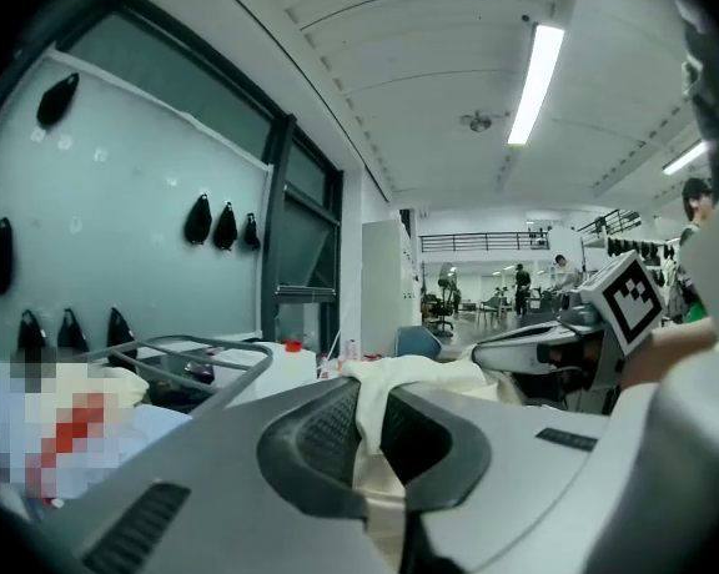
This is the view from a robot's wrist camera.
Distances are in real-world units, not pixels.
Operator: I want to know how far pixel (471, 232) is from pixel (261, 171).
Robot: 6.65 meters.
Operator: What is the distance between the camera and pixel (487, 287)?
Robot: 5.49 meters.
Operator: What's the distance from my viewpoint to pixel (388, 287)?
Robot: 1.77 meters.
Operator: Which sits in front relative to the camera, pixel (308, 142) or pixel (527, 242)?
Robot: Pixel (308, 142).
Operator: Which is further into the scene, pixel (261, 171) or pixel (469, 271)?
Robot: Pixel (469, 271).
Operator: Depth estimate for pixel (471, 232), please.
Robot: 5.83 meters.
